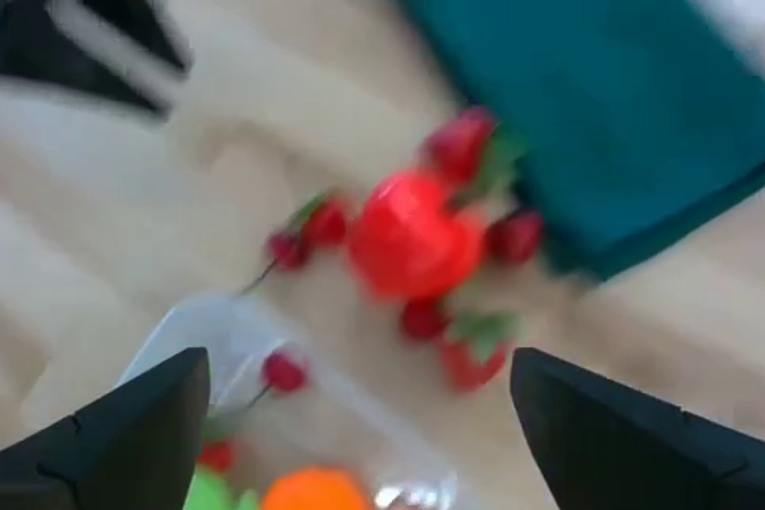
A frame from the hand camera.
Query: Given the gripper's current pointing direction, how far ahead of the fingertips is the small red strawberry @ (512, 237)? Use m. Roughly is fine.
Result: around 0.13 m
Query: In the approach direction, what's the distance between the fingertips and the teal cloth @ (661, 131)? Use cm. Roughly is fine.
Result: around 15 cm
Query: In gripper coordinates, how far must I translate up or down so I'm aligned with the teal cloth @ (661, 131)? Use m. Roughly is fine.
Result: up 0.04 m
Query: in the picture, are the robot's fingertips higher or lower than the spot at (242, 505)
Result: higher
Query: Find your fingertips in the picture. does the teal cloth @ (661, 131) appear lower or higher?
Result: higher
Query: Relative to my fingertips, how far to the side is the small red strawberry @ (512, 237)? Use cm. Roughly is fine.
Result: right 7 cm
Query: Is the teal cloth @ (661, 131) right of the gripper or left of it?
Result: right
